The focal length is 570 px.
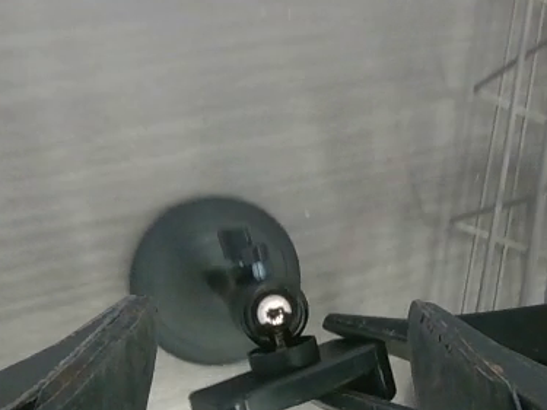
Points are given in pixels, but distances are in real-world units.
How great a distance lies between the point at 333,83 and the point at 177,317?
0.212 meters

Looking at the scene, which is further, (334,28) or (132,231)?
(334,28)

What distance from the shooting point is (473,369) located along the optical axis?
0.313 ft

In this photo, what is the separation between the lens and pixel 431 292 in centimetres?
43.5

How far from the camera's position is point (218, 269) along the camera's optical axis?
375 millimetres

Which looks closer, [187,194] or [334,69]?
[187,194]

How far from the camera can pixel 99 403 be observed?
0.335 feet

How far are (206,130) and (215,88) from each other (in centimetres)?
3.2

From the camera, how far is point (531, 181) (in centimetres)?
47.9

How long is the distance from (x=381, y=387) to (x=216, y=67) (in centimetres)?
27.7

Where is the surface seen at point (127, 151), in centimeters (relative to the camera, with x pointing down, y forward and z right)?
(-3.6, 39.0, -9.8)

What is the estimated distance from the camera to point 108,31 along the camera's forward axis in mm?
402

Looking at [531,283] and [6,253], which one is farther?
[531,283]

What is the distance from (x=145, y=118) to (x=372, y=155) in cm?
17.1

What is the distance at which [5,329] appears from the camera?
0.348 metres

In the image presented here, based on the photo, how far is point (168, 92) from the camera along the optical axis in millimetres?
406

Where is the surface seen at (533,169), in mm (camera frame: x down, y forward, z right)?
(-30, 482, 222)

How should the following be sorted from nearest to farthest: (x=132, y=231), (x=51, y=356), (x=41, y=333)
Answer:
(x=51, y=356) < (x=41, y=333) < (x=132, y=231)

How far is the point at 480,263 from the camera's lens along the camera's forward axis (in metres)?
0.452

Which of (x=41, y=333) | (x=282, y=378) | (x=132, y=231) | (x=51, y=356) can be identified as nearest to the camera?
(x=51, y=356)

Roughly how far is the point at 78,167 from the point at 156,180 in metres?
0.051

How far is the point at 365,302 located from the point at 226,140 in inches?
6.09

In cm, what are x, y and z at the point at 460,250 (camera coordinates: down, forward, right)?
(3.6, 45.0, 14.9)
